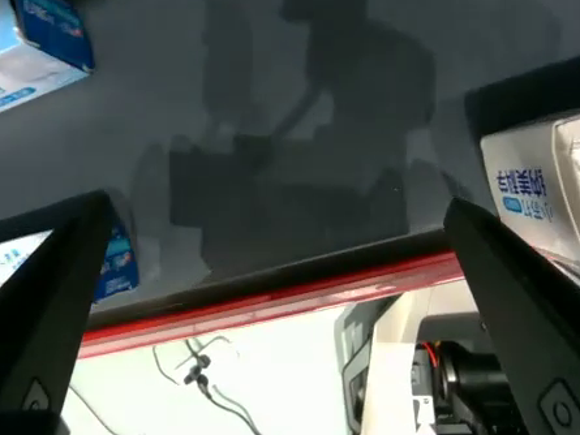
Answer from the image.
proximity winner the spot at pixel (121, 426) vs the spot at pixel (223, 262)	the spot at pixel (223, 262)
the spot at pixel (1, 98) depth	7.0 inches
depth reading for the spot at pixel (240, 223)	7.0 inches
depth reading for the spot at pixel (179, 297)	7.3 inches
